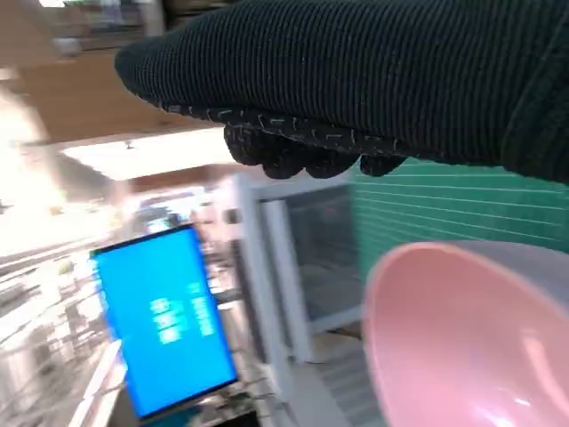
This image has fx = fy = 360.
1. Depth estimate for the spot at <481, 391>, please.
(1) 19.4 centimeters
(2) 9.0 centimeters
1
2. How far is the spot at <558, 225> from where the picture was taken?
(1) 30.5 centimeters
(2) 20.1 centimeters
2
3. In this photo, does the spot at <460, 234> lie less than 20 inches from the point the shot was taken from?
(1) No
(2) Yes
2
